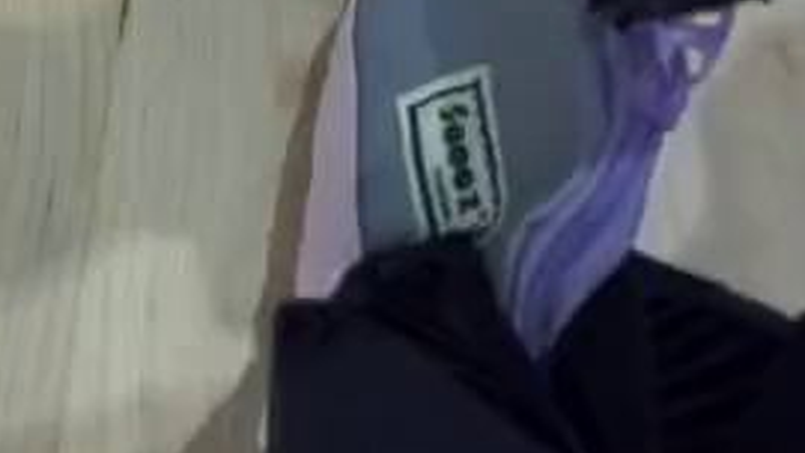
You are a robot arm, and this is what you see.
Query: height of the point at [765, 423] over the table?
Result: 5.6 inches
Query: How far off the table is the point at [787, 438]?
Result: 5.7 inches
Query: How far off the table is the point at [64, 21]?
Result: 0.0 inches
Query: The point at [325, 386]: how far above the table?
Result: 5.1 inches
